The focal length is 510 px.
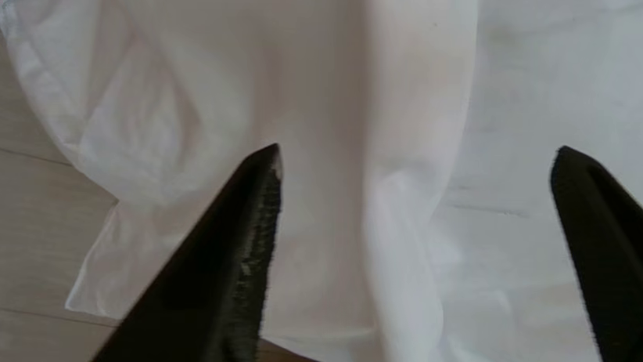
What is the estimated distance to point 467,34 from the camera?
14.0cm

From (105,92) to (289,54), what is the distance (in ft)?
0.41

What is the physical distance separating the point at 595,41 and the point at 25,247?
73.4cm

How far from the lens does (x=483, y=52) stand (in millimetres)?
141

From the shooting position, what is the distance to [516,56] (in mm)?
139

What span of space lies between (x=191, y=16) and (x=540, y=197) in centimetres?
13.3

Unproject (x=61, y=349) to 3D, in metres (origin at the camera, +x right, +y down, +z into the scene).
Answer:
(-0.350, 0.228, 0.726)

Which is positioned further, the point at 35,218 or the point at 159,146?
the point at 35,218

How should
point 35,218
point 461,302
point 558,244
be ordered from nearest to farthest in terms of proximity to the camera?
point 558,244 < point 461,302 < point 35,218

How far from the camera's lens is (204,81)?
0.629ft

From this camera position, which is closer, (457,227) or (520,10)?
(520,10)

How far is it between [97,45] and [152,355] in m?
0.23

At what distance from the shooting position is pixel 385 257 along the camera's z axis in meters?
0.17

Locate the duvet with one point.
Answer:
(404, 93)

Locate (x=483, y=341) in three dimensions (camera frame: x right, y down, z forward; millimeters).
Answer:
(80, 79, 242)

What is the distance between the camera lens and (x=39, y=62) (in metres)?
0.28

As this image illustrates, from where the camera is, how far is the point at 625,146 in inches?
5.67

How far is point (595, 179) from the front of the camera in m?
0.10
